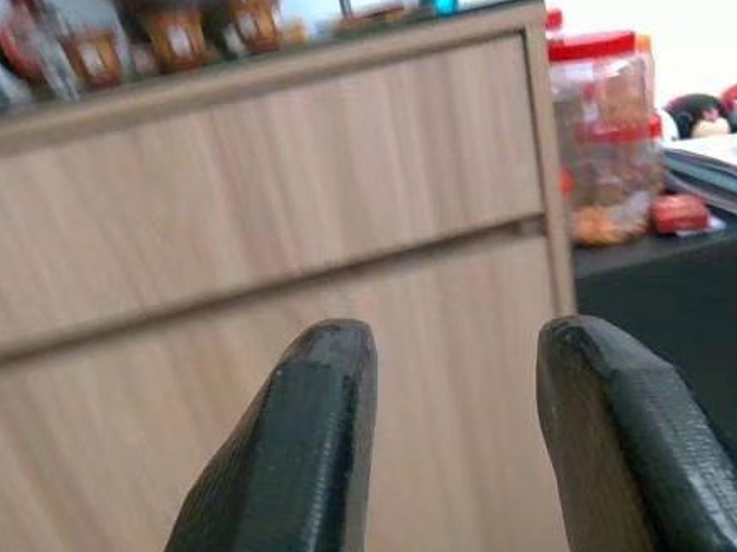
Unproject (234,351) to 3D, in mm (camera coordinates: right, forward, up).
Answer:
(-109, 563, -62)

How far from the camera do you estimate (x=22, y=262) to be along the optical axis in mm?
511

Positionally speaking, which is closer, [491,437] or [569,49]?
[491,437]

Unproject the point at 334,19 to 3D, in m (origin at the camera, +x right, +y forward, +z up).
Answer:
(-0.048, 0.995, 0.371)

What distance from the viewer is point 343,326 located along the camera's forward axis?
90 mm

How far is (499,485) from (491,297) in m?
0.203

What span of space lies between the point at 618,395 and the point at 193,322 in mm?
508

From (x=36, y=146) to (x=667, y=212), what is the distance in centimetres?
71.2

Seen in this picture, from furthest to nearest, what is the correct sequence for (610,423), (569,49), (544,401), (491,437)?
(569,49)
(491,437)
(544,401)
(610,423)

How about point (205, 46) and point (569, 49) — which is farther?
point (569, 49)

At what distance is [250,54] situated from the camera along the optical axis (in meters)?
0.517

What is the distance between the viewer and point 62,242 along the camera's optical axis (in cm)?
51.1

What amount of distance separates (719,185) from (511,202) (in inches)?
19.09

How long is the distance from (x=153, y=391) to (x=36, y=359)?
9.0cm

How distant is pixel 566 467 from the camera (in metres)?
0.087

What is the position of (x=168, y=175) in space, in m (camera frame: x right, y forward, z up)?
(-0.144, 0.505, 0.073)

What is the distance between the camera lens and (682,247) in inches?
31.70

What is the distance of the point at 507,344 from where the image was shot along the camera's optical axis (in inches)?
23.85

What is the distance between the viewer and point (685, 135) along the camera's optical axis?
1.052 metres

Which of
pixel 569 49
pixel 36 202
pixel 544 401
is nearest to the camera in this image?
pixel 544 401

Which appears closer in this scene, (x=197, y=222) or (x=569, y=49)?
(x=197, y=222)

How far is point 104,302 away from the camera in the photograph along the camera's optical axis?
0.532m
